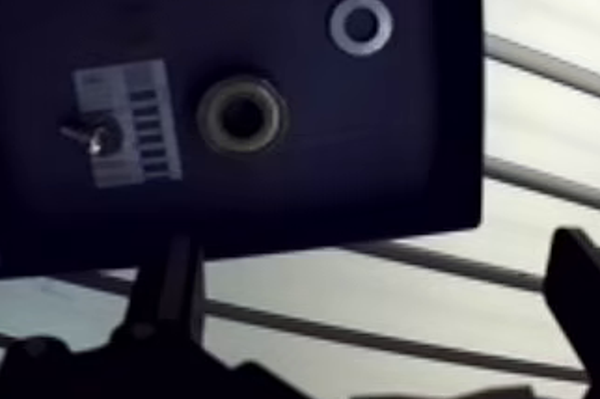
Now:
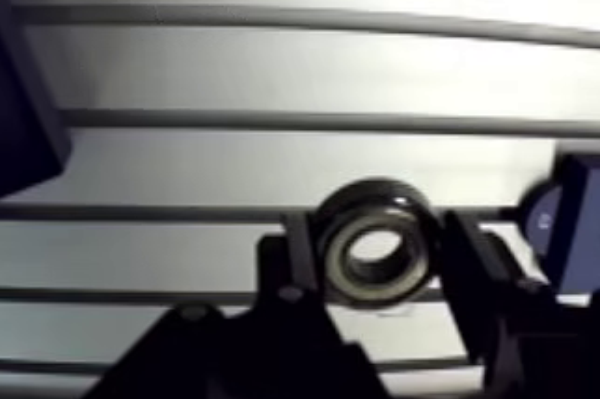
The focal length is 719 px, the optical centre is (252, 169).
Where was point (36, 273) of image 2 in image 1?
[350, 311]
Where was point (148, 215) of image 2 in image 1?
[487, 273]
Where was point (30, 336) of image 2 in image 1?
[306, 375]
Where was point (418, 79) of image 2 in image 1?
out of view
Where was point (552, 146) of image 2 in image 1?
out of view
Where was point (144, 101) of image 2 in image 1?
[544, 163]
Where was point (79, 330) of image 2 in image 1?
[363, 377]
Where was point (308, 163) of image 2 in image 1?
out of view
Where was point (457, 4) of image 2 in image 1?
out of view
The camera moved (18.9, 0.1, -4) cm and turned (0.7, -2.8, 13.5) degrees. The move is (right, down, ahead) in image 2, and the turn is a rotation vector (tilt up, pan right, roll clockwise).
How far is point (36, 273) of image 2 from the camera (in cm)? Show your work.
In image 1: (350, 311)
Lens distortion: too large to triangulate
Depth ≈ 36.2 cm
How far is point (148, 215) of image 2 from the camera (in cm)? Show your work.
In image 1: (487, 273)
Lens distortion: too large to triangulate
Depth ≈ 36.0 cm
